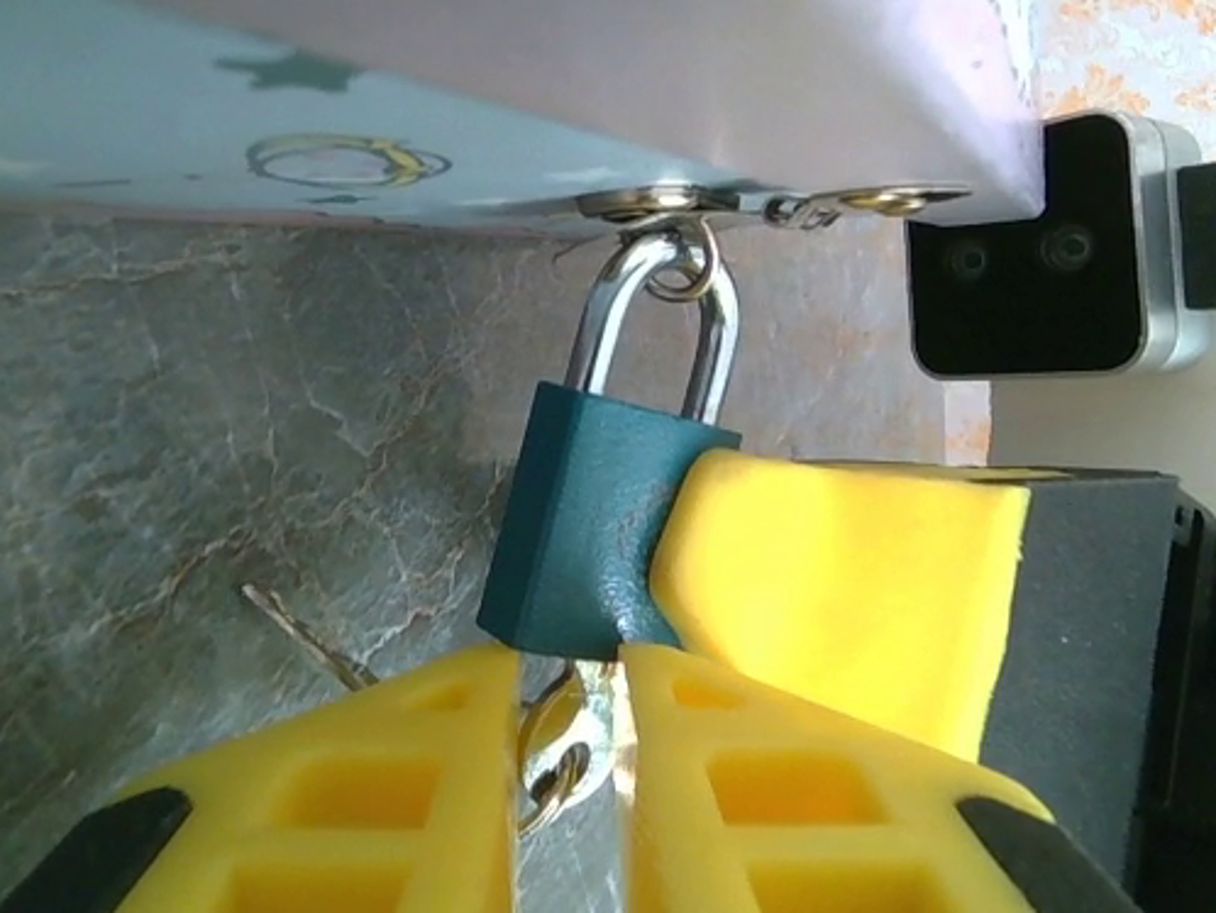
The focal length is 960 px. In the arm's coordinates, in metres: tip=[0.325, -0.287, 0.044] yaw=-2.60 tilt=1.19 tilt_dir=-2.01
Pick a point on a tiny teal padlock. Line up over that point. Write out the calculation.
Tiny teal padlock: at (582, 506)
Where the gripper would land: (309, 655)
Error right in the image ≈ -0.007 m (measured in the arm's xy plane; from this camera angle, the point appears right of the landing spot)
Error up in the image ≈ 0.018 m
Image right, in the arm's axes = (cos(yaw), sin(yaw)) = (cos(-2.60), sin(-2.60)) = (-0.857, -0.516)
Image up, in the arm's axes = (-sin(yaw), cos(yaw)) = (0.516, -0.857)
Move = error right × image right + error up × image up = -0.007 × (-0.857, -0.516) + 0.018 × (0.516, -0.857) = (0.015, -0.012) m
Goal = tip + move = (0.325, -0.287) + (0.015, -0.012) = (0.340, -0.299) m
Length of the move = √(0.015² + (-0.012)²) = 0.019 m
Lined up before the move (within 0.02 m)? 0.019 < 0.02, so yes
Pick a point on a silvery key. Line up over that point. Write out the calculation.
Silvery key: at (562, 753)
Where the gripper would land: (309, 655)
Error right in the image ≈ 0.004 m
Error up in the image ≈ -0.008 m
Image right, in the arm's axes = (cos(yaw), sin(yaw)) = (cos(-2.60), sin(-2.60)) = (-0.857, -0.516)
Image up, in the arm's axes = (-sin(yaw), cos(yaw)) = (0.516, -0.857)
Move = error right × image right + error up × image up = 0.004 × (-0.857, -0.516) + (-0.008) × (0.516, -0.857) = (-0.008, 0.005) m
Goal = tip + move = (0.325, -0.287) + (-0.008, 0.005) = (0.317, -0.282) m
Length of the move = √((-0.008)² + 0.005²) = 0.009 m
Lined up before the move (within 0.02 m)? 0.009 < 0.02, so yes
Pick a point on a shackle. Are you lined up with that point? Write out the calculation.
Shackle: at (655, 321)
Where the gripper would land: (309, 655)
Error right in the image ≈ 0.101 m
Error up in the image ≈ 0.046 m
Image right, in the arm's axes = (cos(yaw), sin(yaw)) = (cos(-2.60), sin(-2.60)) = (-0.857, -0.516)
Image up, in the arm's axes = (-sin(yaw), cos(yaw)) = (0.516, -0.857)
Move = error right × image right + error up × image up = 0.101 × (-0.857, -0.516) + 0.046 × (0.516, -0.857) = (-0.063, -0.092) m
Goal = tip + move = (0.325, -0.287) + (-0.063, -0.092) = (0.262, -0.379) m
Length of the move = √((-0.063)² + (-0.092)²) = 0.112 m
Lined up (within 0.02 m)? 0.112 ≥ 0.02, so no
